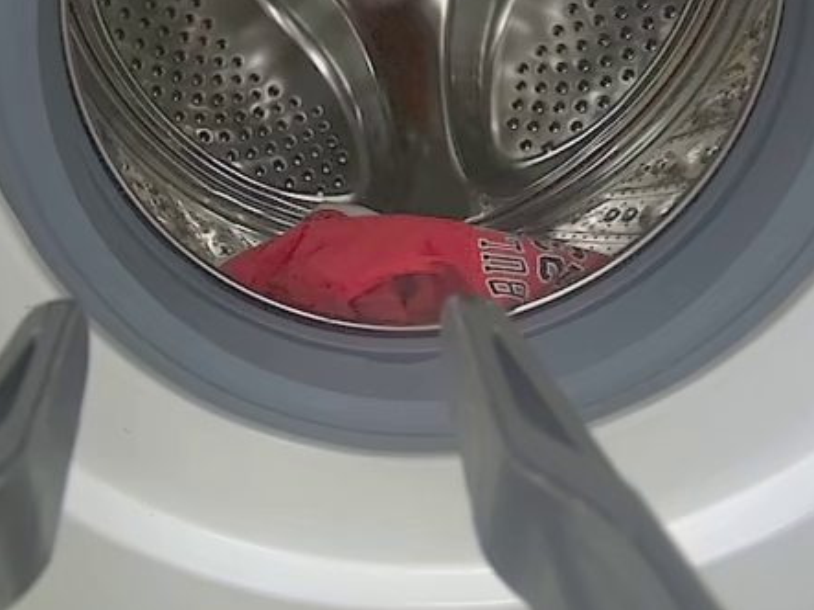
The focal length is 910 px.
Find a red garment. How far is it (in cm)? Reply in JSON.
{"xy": [373, 271], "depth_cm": 45.5}
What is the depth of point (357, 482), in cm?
42.7
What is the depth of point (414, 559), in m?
0.444
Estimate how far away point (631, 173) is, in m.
0.700
